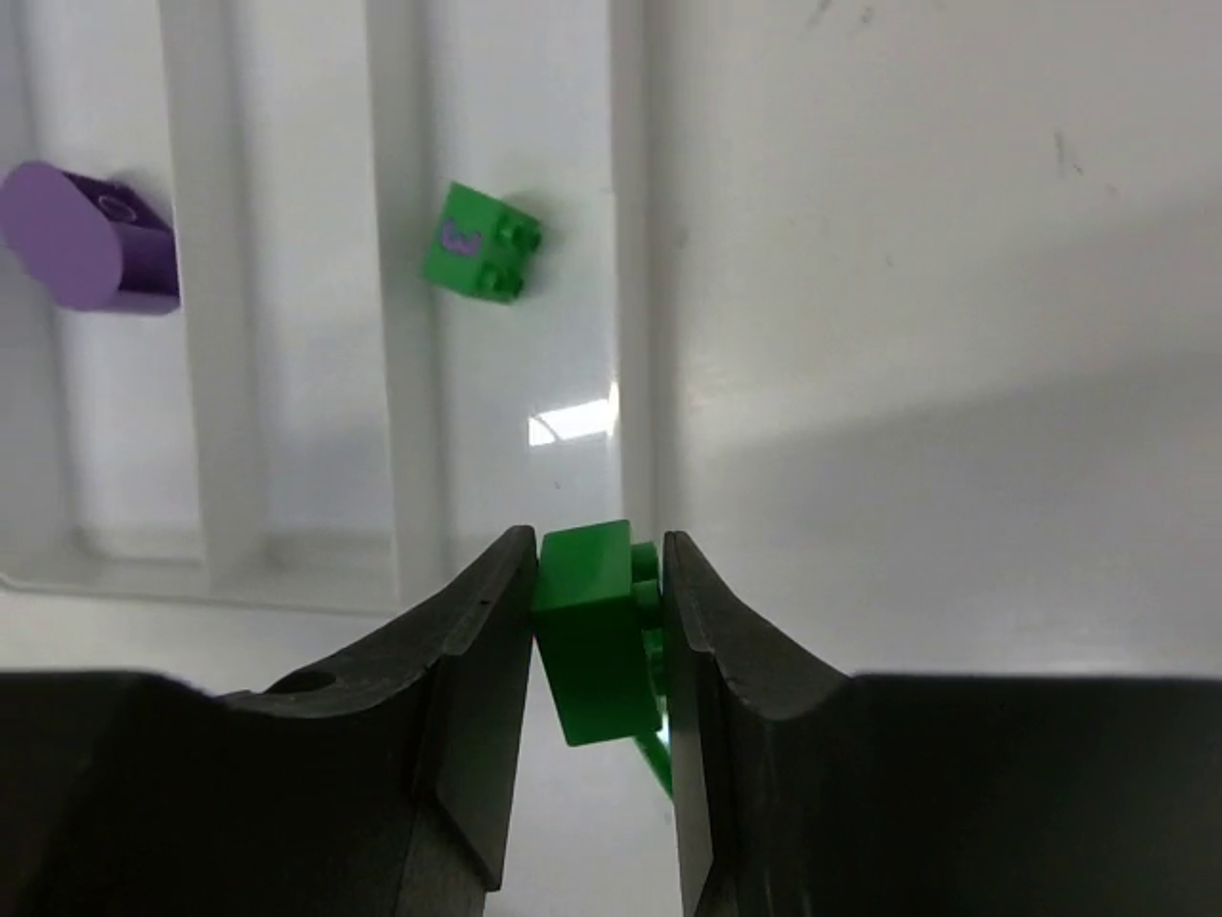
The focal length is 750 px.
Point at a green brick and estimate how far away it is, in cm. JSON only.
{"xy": [587, 612], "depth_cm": 12.9}
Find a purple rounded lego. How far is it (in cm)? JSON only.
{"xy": [83, 234], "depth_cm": 27.0}
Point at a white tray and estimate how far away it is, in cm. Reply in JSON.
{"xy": [308, 440], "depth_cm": 29.2}
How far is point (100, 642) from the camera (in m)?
0.334
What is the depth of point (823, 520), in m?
0.249
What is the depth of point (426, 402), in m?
0.274
